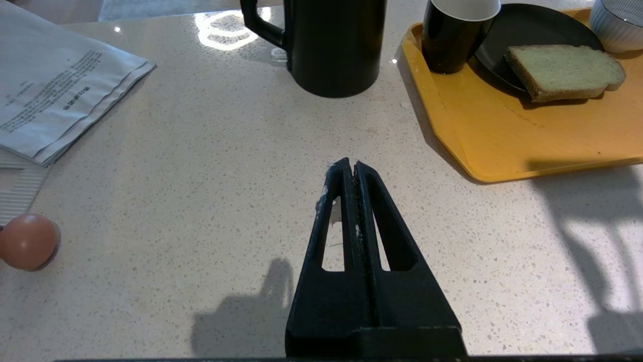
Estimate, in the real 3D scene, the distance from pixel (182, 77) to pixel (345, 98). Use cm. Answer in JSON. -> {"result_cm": 24.2}
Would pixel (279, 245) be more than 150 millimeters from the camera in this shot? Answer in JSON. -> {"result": true}
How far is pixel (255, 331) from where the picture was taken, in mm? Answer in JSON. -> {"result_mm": 315}
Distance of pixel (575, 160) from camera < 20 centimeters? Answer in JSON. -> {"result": false}
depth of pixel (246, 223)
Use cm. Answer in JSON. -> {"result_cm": 36.9}
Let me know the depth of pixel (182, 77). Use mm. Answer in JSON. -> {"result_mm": 484}
